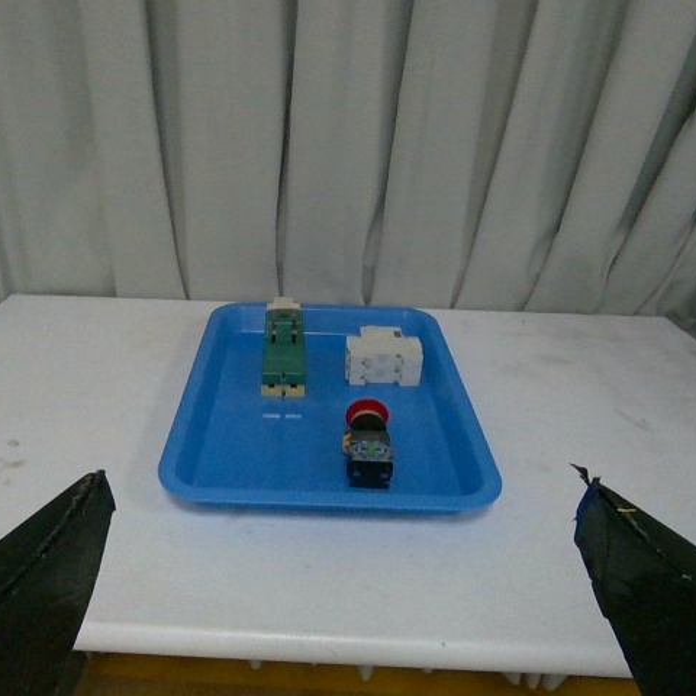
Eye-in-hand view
[request] Is the tool tip left of the blue tray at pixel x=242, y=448? (yes/no)
[reply] No
[request] Question for the scene: gripper goes 0.2m ahead in its facing direction — is the blue tray still beyond it? (yes/no)
[reply] Yes
